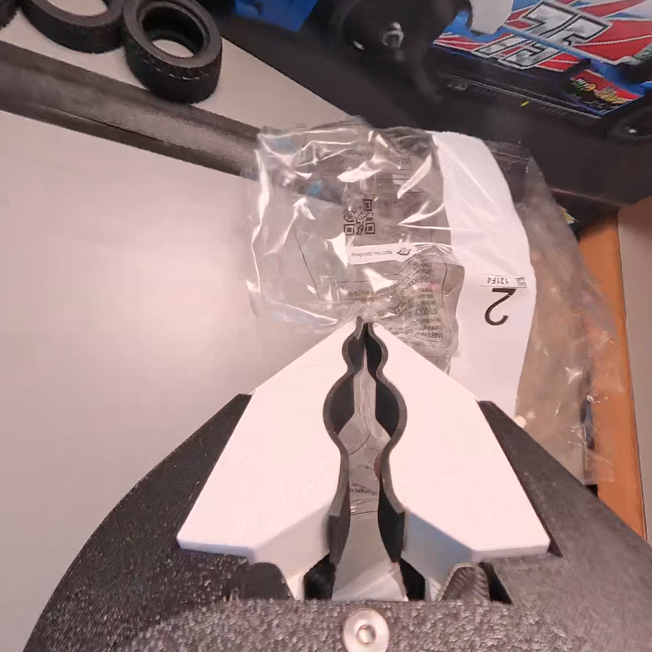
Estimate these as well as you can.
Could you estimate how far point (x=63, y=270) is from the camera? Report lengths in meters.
0.185m
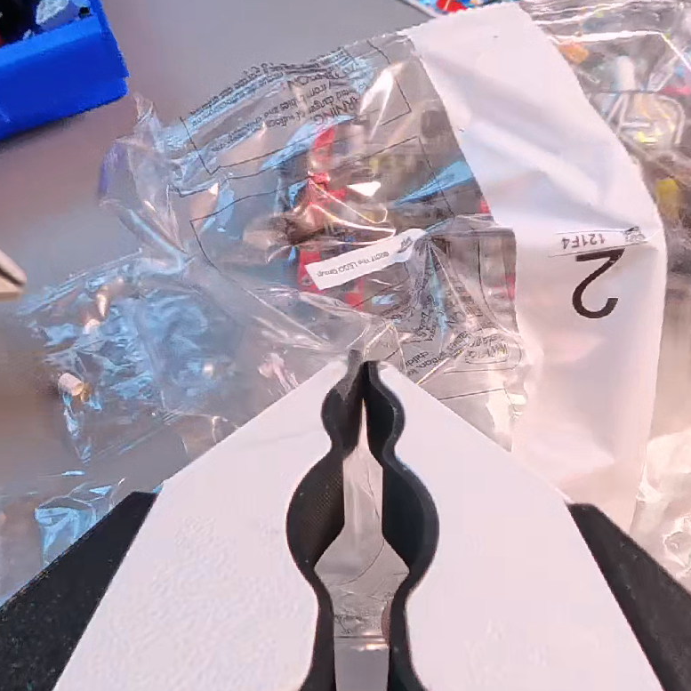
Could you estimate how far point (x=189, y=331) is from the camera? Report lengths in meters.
0.172m
